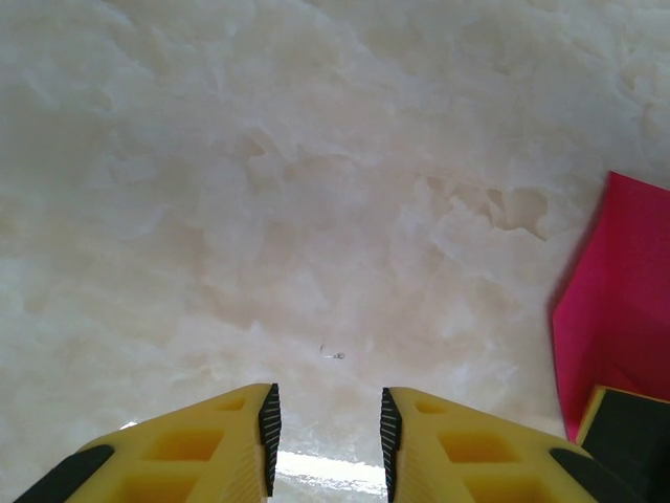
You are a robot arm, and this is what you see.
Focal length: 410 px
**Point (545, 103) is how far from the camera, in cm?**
23.2 centimetres

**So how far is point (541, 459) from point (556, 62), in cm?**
24.4 centimetres

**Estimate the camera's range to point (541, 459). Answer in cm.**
6.1 centimetres

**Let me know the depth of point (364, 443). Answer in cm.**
21.1 centimetres

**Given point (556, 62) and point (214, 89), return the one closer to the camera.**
Point (214, 89)

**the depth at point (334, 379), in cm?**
20.6 centimetres

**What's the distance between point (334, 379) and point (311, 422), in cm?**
2.4 centimetres

